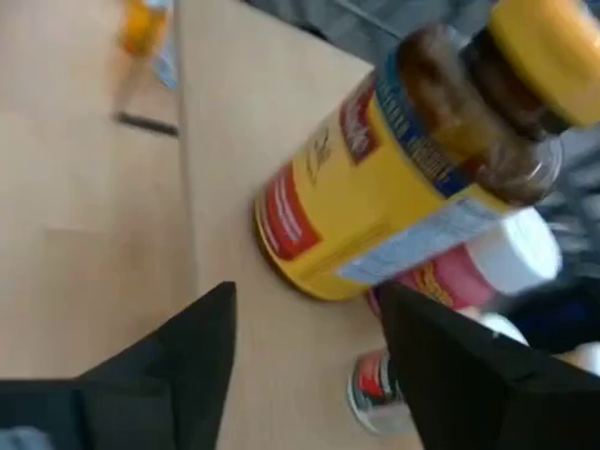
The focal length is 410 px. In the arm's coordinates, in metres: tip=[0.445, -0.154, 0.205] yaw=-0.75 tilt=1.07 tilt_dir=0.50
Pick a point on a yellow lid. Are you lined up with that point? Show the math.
Yellow lid: pixel (568, 50)
Spot straight below the gripper: (123, 422)
Offset right in the picture ≈ 0.033 m
Offset up in the picture ≈ 0.045 m
Picture right, in the arm's axes = (cos(yaw), sin(yaw)) = (cos(-0.75), sin(-0.75)) = (0.732, -0.682)
Picture up, in the arm's axes = (-sin(yaw), cos(yaw)) = (0.682, 0.732)
Move = offset right · picture right + offset up · picture up = 0.033 · (0.732, -0.682) + 0.045 · (0.682, 0.732) = (0.055, 0.010) m
Goal = tip + move = (0.445, -0.154) + (0.055, 0.010) = (0.500, -0.144) m
Distance to move = √(0.055² + 0.010²) = 0.056 m
Lined up (within 0.02 m)? 0.056 ≥ 0.02, so no
